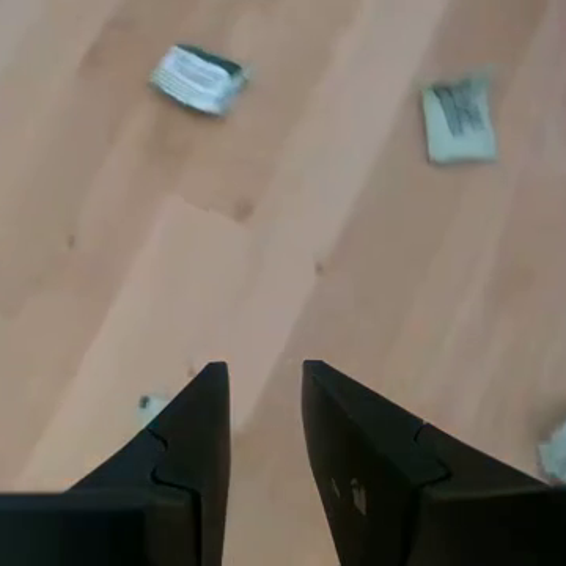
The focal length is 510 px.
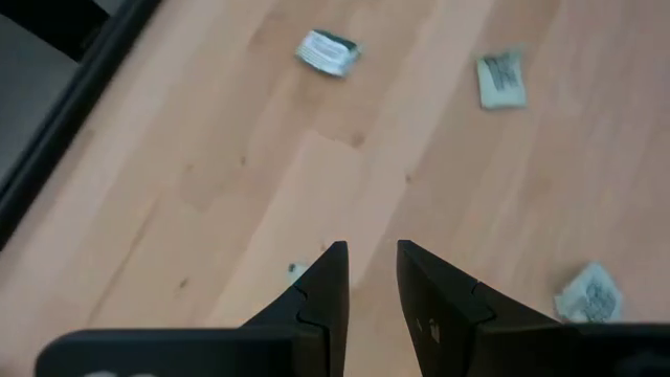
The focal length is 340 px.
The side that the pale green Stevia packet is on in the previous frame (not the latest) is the right.
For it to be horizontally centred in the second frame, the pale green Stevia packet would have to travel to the left.
